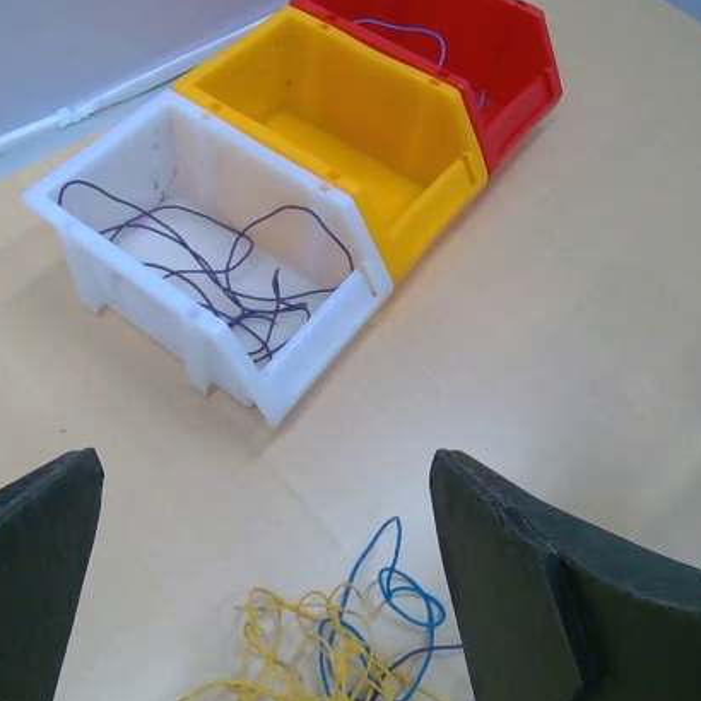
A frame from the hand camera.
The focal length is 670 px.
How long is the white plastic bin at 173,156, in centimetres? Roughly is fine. 19
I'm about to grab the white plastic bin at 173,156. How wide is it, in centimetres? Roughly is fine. 13
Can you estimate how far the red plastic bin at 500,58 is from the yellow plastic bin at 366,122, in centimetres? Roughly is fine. 13
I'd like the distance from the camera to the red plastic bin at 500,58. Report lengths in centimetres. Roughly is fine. 51
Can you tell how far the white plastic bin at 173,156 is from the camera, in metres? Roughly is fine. 0.43
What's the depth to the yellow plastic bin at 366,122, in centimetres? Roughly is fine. 48
